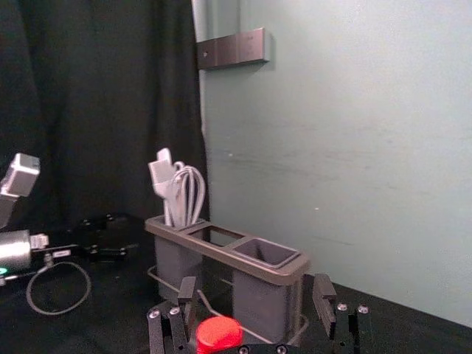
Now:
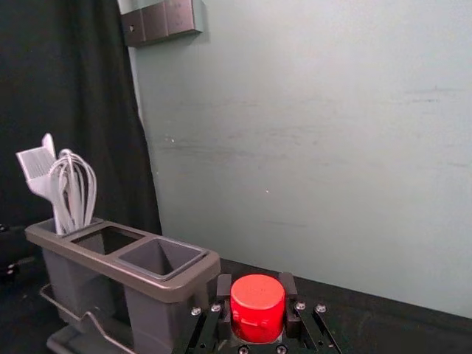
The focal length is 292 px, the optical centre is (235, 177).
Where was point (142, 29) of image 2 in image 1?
[215, 55]
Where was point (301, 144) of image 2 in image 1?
[354, 168]
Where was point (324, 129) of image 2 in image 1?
[378, 156]
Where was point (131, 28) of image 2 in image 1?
[205, 54]
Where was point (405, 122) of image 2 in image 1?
[460, 156]
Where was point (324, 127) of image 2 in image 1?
[378, 154]
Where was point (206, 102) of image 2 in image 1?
[266, 123]
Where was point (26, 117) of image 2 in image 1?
[113, 126]
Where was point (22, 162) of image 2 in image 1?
[152, 170]
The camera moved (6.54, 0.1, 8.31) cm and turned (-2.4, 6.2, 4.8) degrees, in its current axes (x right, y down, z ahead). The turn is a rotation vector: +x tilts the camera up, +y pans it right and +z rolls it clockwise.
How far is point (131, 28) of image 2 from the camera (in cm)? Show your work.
In image 1: (205, 54)
Lens distortion: small
Without the rotation = (205, 54) rotated by (2.4, -6.2, -4.8) degrees = (161, 41)
Disparity in x = 161 − 131 = 30 px
Pixels from centre = 161 − 235 = -74 px
Depth = (focal length × move right − pixels from centre × move ahead) ÷ disparity = (292 × 6.54 − (-74) × 8.31) ÷ 30 = (1909.68 − (-614.94)) ÷ 30 = 2524.62 ÷ 30 = 84.2 cm
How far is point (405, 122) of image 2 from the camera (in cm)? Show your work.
In image 1: (460, 156)
Lens distortion: small
Without the rotation = (460, 156) rotated by (2.4, -6.2, -4.8) degrees = (412, 129)
Disparity in x = 412 − 405 = 7 px, too small to triangulate
Depth ≈ 60.0 cm
